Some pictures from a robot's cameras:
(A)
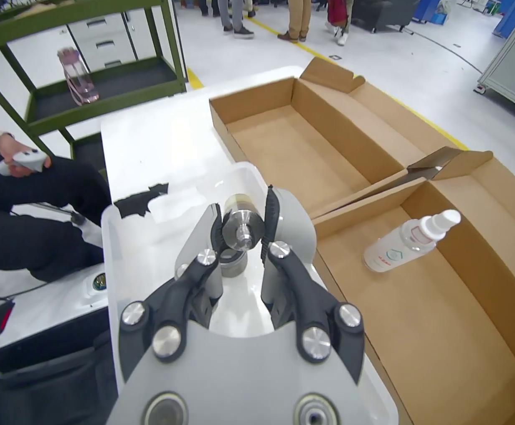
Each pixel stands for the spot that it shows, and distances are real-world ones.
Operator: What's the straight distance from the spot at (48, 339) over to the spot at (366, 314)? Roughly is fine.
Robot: 71 centimetres
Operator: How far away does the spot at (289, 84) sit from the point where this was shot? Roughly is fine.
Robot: 45 centimetres
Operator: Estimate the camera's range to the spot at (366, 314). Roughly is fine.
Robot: 26 centimetres
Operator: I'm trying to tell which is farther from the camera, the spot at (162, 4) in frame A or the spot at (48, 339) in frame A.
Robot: The spot at (162, 4) in frame A
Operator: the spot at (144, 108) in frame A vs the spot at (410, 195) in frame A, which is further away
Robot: The spot at (144, 108) in frame A
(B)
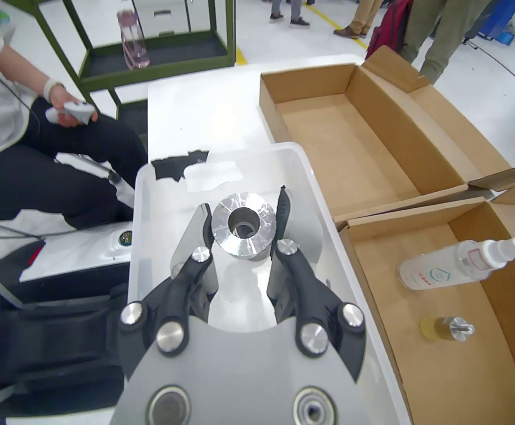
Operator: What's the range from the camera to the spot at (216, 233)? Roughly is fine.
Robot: 11 centimetres
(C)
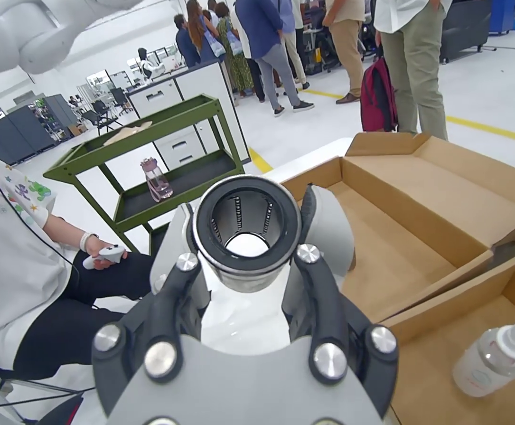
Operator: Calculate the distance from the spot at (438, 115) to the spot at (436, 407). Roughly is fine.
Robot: 138 centimetres
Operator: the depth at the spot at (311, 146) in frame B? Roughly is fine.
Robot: 36 centimetres
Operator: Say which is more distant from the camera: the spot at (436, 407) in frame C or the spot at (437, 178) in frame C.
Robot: The spot at (437, 178) in frame C
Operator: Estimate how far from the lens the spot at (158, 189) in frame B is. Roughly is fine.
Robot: 25 centimetres
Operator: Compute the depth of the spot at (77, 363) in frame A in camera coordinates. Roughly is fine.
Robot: 47 centimetres
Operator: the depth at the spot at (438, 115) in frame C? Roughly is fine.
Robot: 113 centimetres
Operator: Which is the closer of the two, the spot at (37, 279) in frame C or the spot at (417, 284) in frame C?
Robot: The spot at (417, 284) in frame C
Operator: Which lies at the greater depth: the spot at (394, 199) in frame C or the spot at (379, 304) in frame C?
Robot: The spot at (394, 199) in frame C
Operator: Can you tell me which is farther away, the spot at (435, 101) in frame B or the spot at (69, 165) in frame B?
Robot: The spot at (69, 165) in frame B
